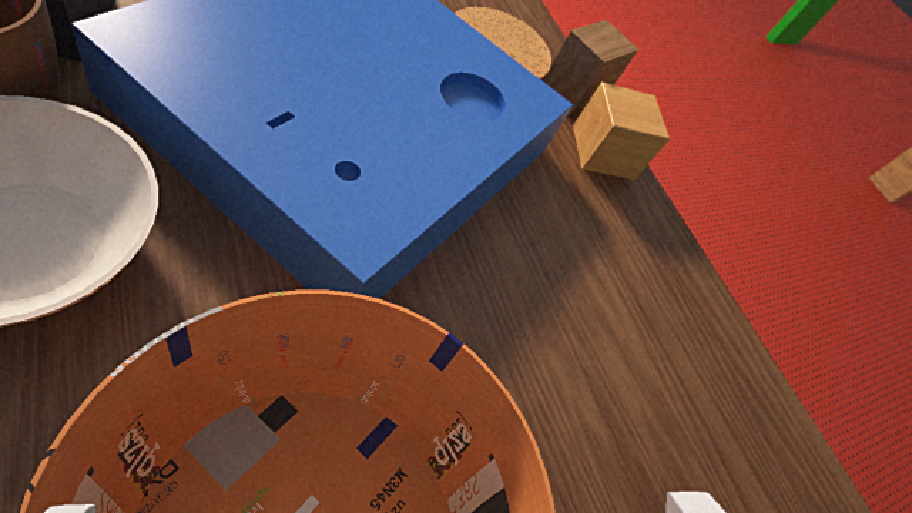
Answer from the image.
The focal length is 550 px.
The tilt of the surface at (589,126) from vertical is 0°.
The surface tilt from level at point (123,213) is 46°.
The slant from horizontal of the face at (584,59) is 90°.
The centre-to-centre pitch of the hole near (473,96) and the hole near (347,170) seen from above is 4 inches.
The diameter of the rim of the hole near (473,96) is 2 inches.
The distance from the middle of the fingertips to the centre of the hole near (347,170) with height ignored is 7 inches.
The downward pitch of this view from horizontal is 52°.
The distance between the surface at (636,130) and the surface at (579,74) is 3 inches.
